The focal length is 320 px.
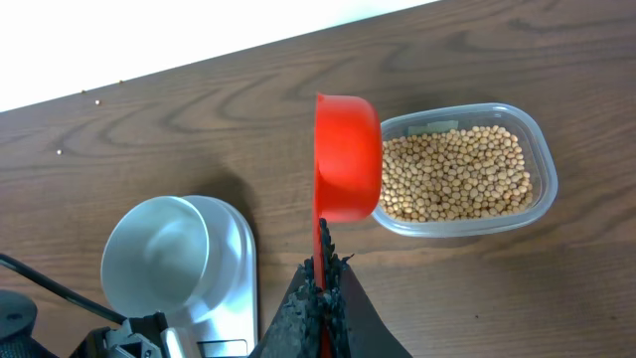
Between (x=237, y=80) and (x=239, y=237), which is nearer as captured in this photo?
(x=239, y=237)

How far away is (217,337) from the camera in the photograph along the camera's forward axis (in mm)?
331

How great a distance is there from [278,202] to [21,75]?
0.482 meters

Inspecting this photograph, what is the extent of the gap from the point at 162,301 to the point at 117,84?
396 millimetres

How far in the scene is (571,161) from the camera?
1.096 ft

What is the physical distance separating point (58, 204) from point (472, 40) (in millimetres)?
628

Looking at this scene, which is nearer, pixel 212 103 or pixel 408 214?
pixel 408 214

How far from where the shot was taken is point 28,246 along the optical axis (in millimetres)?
459

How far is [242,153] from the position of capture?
43.2 centimetres

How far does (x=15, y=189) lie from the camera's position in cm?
50.7

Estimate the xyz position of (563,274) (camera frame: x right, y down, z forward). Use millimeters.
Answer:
(234, 92, 300)

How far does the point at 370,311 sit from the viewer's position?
0.067 metres

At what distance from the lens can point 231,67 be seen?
494mm

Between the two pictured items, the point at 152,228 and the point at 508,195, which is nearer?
the point at 508,195

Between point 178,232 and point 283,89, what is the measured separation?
0.772 feet

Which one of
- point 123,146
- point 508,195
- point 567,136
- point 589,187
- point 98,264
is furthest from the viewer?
point 123,146

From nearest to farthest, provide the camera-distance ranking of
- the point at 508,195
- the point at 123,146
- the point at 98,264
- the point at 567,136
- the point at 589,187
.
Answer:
the point at 508,195 < the point at 589,187 < the point at 567,136 < the point at 98,264 < the point at 123,146

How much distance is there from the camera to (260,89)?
1.526ft

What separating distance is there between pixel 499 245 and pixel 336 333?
320 mm

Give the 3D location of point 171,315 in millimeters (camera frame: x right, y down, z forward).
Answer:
(-136, 132, 305)

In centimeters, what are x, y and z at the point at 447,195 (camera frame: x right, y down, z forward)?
(12.3, 1.7, 29.7)

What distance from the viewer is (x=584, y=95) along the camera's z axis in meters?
0.356
